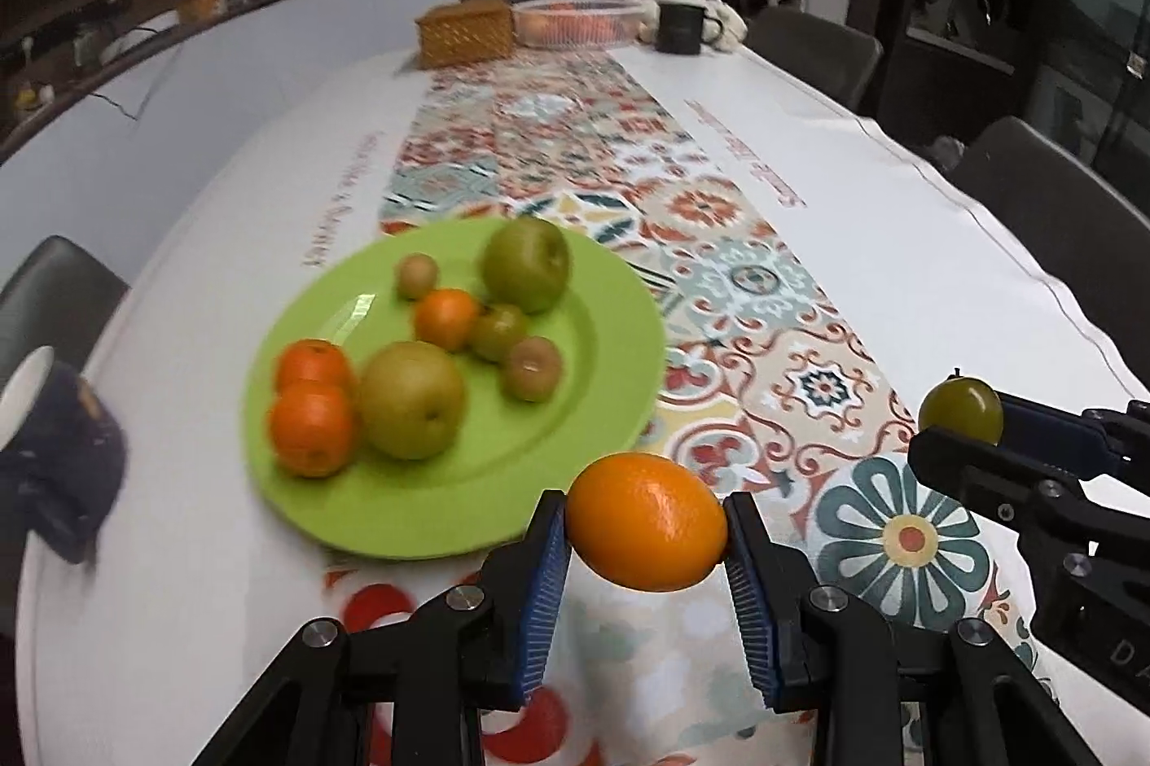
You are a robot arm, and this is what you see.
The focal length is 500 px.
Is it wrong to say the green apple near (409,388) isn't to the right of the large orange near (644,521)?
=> no
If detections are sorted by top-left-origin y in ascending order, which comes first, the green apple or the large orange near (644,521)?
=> the green apple
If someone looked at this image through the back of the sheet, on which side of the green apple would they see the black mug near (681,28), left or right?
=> left
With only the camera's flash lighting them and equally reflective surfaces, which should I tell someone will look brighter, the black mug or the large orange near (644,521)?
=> the large orange
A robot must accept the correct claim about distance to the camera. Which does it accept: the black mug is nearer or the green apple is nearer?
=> the green apple is nearer
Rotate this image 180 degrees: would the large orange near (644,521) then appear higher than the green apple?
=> yes
